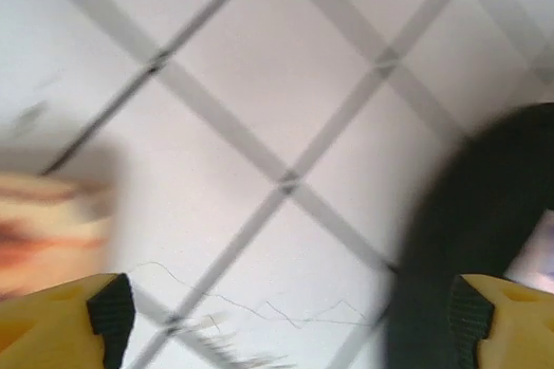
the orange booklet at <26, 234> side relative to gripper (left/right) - left
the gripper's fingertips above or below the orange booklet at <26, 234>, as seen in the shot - below
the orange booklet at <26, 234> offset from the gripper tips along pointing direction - 3 inches
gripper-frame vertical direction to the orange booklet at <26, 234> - down
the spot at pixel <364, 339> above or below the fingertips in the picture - below
